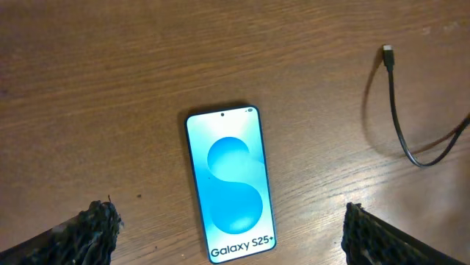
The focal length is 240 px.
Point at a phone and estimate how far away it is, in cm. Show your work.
Pixel: (224, 135)
Endpoints: (197, 190), (267, 178)
Size in the image = √((267 - 197)² + (190 - 178)²) = 71 px
Physical size ≈ 7.4 cm
Depth = focal length × physical size / size in the image = 240 × 7.4 / 71 = 25.0 cm
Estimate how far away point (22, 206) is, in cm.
21.4
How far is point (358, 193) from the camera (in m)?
0.289
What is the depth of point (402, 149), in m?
0.297
